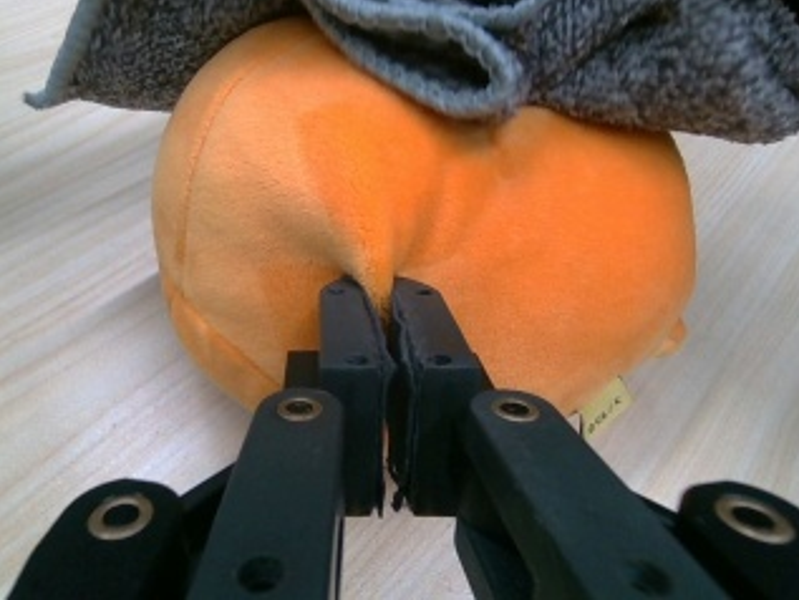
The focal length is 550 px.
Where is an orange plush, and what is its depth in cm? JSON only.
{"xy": [323, 182], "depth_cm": 9.1}
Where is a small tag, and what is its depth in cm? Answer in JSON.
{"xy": [598, 414], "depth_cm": 16.9}
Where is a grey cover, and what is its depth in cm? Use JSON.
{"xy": [707, 64], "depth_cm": 9.2}
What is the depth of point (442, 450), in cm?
7.7
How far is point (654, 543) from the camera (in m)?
0.05
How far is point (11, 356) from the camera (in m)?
0.17
